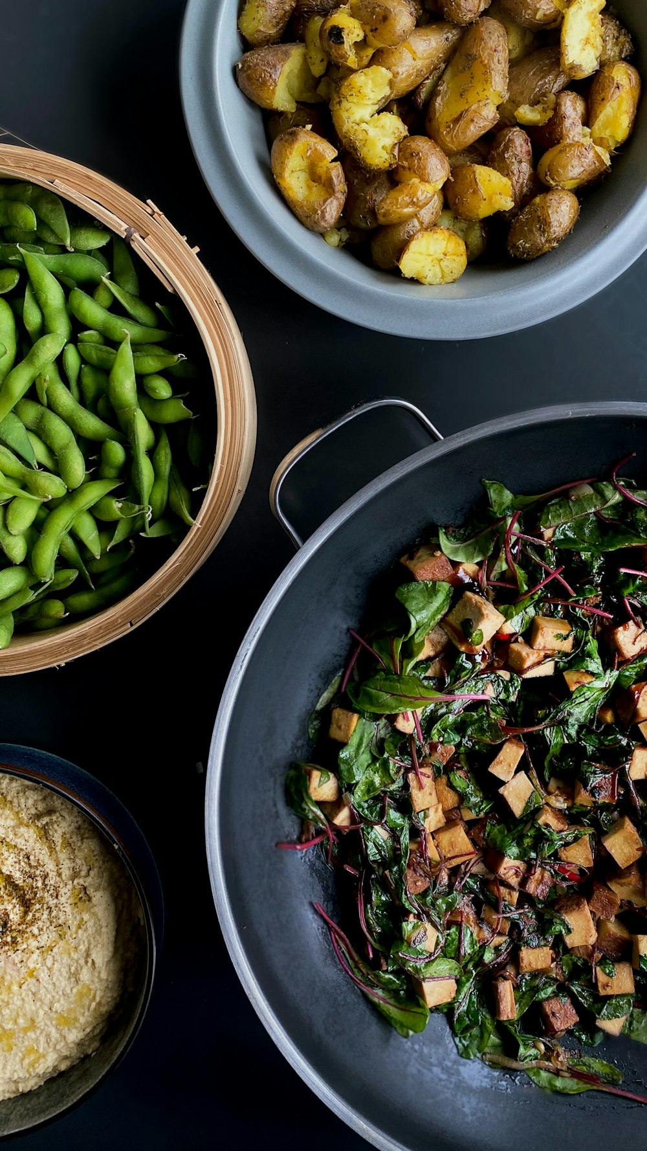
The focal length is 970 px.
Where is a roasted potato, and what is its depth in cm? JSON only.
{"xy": [470, 88], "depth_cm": 41.9}
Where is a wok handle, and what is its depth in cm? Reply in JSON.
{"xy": [323, 435], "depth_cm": 43.6}
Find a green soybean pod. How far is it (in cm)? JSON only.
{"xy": [65, 524], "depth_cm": 45.9}
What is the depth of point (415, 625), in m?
0.423
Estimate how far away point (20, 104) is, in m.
0.494
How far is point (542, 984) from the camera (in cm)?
46.2
